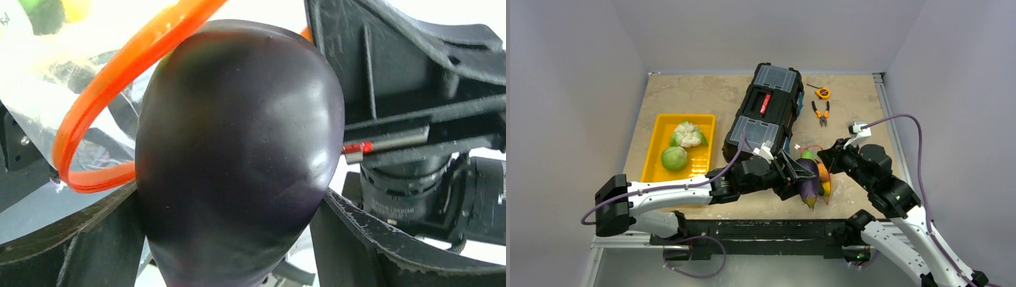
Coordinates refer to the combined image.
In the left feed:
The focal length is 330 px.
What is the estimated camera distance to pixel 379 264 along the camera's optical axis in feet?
0.237

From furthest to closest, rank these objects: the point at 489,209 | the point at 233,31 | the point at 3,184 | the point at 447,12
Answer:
the point at 447,12
the point at 3,184
the point at 489,209
the point at 233,31

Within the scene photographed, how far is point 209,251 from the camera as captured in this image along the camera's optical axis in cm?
11.1

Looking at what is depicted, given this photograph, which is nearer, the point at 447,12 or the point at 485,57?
the point at 485,57

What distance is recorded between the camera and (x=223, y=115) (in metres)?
0.092

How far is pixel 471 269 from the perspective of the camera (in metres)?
0.044

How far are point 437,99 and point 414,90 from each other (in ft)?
0.038

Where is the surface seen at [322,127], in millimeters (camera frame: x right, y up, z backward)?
(21, 5, -99)

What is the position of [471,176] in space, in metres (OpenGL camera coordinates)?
(0.145, -0.022, -0.221)

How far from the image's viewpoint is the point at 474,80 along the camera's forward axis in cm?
16.5

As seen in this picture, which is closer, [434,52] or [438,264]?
[438,264]

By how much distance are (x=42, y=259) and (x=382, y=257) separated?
0.231 ft

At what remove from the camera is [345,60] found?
0.520 ft

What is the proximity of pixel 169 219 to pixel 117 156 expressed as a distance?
25.0cm

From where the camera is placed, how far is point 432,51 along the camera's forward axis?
152mm

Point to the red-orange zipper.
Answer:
[146,62]

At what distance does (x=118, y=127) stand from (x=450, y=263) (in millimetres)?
317

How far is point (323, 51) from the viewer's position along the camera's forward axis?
0.501 feet
